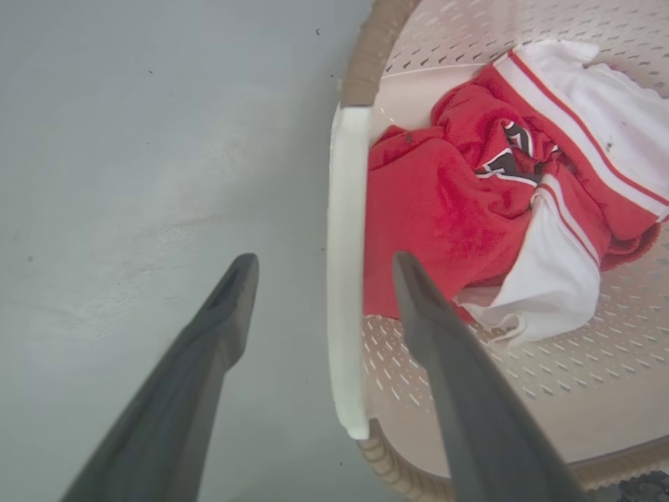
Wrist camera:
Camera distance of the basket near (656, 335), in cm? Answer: 25.1 cm.
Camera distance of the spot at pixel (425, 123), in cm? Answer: 25.1 cm.
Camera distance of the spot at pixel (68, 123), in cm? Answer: 24.5 cm.
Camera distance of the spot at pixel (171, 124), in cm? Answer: 25.0 cm.
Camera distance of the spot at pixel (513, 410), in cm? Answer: 5.7 cm.
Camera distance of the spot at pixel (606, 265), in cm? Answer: 28.0 cm.
